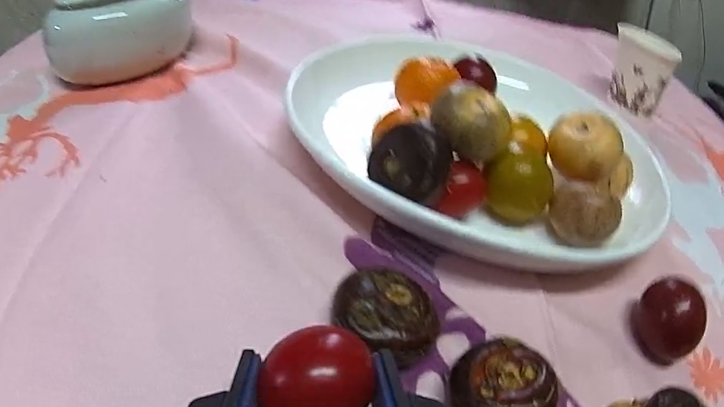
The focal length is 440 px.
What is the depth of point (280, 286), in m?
0.19
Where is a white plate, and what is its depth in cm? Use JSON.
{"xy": [340, 92], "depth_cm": 29.1}
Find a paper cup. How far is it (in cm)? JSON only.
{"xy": [647, 60], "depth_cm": 29.3}
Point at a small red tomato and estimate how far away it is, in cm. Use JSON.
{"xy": [315, 377], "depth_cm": 10.3}
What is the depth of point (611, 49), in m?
0.47
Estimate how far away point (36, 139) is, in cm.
25.9
